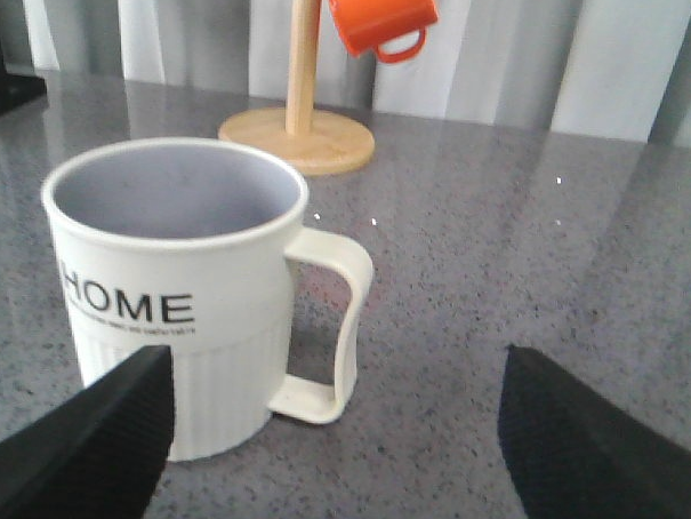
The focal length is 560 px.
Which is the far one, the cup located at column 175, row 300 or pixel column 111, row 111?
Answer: Pixel column 111, row 111
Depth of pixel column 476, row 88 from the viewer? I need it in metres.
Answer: 0.560 metres
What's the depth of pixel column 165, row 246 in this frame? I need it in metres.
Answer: 0.152 metres
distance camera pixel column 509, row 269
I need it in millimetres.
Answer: 340 millimetres
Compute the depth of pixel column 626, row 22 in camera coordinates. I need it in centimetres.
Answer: 50.7 centimetres
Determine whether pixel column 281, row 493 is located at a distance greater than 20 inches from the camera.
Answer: No
